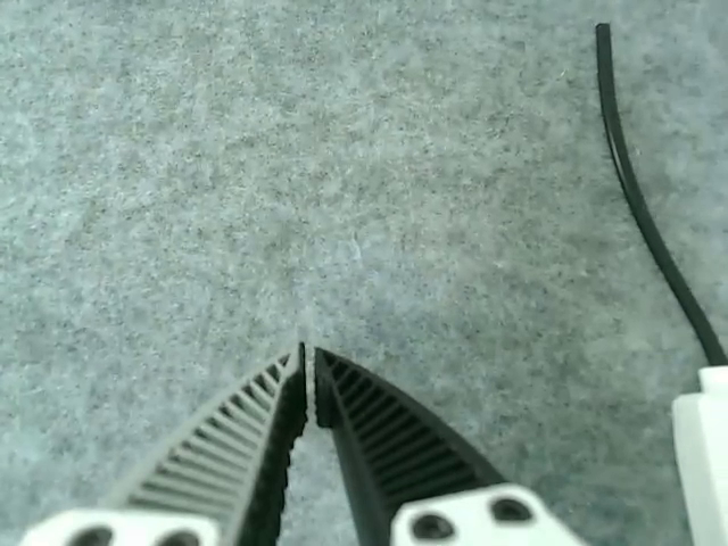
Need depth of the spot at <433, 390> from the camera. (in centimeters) 17.6cm
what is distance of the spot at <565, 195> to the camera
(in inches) 7.4in
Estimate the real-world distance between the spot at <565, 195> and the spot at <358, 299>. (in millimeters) 84mm
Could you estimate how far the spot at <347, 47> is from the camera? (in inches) 7.8in
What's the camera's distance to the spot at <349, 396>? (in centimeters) 11.2cm
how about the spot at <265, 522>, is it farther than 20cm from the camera Nope
